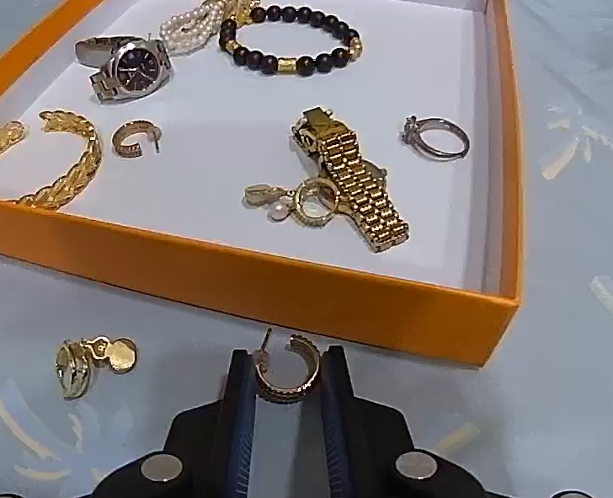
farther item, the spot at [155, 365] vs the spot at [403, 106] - The spot at [403, 106].
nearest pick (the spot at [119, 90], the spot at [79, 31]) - The spot at [119, 90].
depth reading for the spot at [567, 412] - 12.1 cm.
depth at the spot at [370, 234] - 15.5 cm.
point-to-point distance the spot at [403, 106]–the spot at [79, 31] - 17.0 cm.
